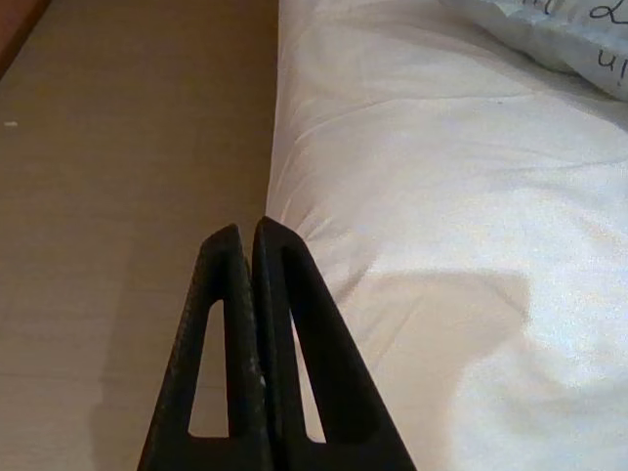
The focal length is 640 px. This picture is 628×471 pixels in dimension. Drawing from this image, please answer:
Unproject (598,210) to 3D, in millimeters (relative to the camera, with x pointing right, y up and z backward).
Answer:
(172, 14, -431)

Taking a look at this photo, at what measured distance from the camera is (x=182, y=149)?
133.8 cm

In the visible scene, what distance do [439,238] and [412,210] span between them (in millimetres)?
26

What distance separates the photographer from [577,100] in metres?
0.49

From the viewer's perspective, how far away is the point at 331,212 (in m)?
0.43

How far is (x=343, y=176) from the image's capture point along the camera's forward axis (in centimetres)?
45.0

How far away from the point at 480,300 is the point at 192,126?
3.590ft

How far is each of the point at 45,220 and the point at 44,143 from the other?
250 millimetres

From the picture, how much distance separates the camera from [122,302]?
103.1cm

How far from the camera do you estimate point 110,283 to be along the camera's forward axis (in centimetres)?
105.7

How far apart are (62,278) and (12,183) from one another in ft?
0.98

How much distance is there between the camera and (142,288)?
1.06 metres

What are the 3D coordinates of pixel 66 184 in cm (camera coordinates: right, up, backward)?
(-49.8, 10.5, -122.9)

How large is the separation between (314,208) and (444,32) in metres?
0.23

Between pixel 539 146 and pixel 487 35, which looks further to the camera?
pixel 487 35

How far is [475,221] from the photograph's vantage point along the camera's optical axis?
419mm

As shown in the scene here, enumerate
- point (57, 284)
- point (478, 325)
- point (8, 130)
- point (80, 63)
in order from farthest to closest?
point (80, 63) > point (8, 130) > point (57, 284) > point (478, 325)

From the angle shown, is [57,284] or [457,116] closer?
[457,116]

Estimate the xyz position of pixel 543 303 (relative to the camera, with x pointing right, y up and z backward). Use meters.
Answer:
(0.135, -0.042, -0.411)

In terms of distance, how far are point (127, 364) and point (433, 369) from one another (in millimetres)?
642

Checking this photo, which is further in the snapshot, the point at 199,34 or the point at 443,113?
the point at 199,34

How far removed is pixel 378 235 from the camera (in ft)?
1.35

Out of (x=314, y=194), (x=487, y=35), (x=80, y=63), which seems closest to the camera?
(x=314, y=194)
